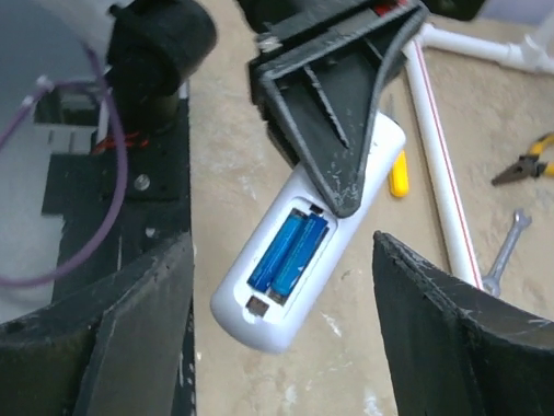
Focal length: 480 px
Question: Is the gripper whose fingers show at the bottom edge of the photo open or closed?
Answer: It is open, with a wide gap between its two dark fingers.

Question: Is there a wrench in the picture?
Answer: Yes, on the right side.

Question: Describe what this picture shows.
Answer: A black robotic gripper is near a white remote-like device with two blue batteries in its open compartment, with tools and white pipes on a beige surface behind it.

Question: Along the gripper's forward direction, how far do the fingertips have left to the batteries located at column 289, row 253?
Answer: 1.8 inches

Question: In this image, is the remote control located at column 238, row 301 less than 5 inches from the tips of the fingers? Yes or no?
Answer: Yes

